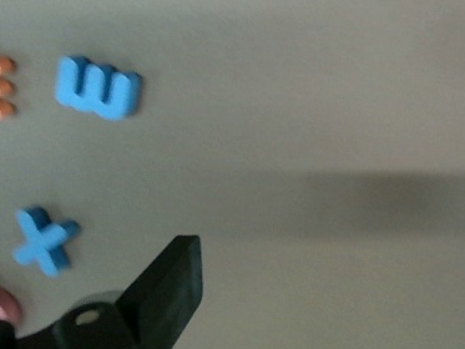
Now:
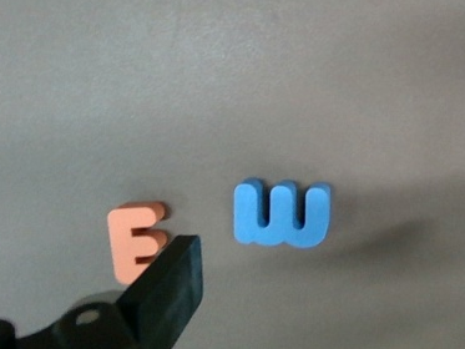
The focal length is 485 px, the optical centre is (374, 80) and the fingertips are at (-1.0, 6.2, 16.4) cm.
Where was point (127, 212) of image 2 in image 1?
out of view
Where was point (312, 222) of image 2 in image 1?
[115, 101]
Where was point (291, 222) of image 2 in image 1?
[99, 96]
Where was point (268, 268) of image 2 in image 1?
[79, 129]
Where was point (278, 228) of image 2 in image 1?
[89, 99]
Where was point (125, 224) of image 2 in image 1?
out of view
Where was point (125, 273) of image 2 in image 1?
out of view
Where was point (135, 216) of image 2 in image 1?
out of view
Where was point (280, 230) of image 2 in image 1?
[90, 100]
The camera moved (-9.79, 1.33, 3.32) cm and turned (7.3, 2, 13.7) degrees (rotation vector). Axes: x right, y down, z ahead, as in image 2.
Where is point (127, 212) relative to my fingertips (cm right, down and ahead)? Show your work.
In image 1: out of view, so can't triangulate
Estimated depth: about 19.1 cm
Right of the camera = (x - centre x) * depth / focal length = (127 - 374) * 19.1 / 485 = -9.7 cm
Down from the camera = (y - centre y) * depth / focal length = (212 - 80) * 19.1 / 485 = 5.2 cm
Offset = (right, down, depth) - fingertips = (-9.7, 5.2, 19.1) - (-1.0, 6.2, 16.4) = (-8.7, -1.0, 2.7) cm
Between the fingers? no
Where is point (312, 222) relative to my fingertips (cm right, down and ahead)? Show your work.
In image 1: (115, 101)
Lens distortion: small
Without the rotation = (115, 101) rotated by (-7.3, -2, -13.7) degrees = (107, 230)
Shift in x = 107 - 312 = -205 px
Pixels from centre = 107 - 374 = -267 px
Depth = (focal length * move right - pixels from centre * move ahead) / shift = (485 * (-9.79) - (-267) * 3.32) / (-205) = (-4748.15 - (-886.44)) / (-205) = -3861.71 / (-205) = 18.8 cm
Right of the camera = (x - centre x) * depth / focal length = (312 - 374) * 18.8 / 485 = -2.4 cm
Down from the camera = (y - centre y) * depth / focal length = (222 - 80) * 18.8 / 485 = 5.5 cm
Offset = (right, down, depth) - fingertips = (-2.4, 5.5, 18.8) - (-1.0, 6.2, 16.4) = (-1.4, -0.7, 2.4) cm
Between the fingers? no
